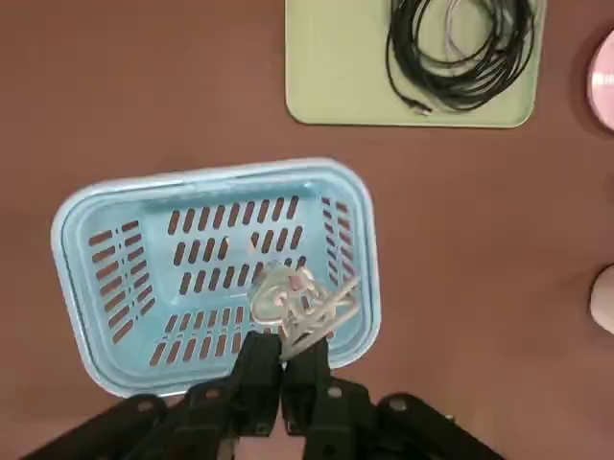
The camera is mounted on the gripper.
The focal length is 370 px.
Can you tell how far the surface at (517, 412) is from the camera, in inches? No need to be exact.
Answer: 27 inches
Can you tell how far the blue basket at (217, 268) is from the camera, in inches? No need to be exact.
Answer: 22 inches
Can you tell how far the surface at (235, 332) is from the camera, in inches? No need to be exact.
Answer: 19 inches
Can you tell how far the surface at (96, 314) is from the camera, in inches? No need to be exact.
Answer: 16 inches
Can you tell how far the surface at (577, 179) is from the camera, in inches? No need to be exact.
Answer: 24 inches
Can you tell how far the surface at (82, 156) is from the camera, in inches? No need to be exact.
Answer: 20 inches
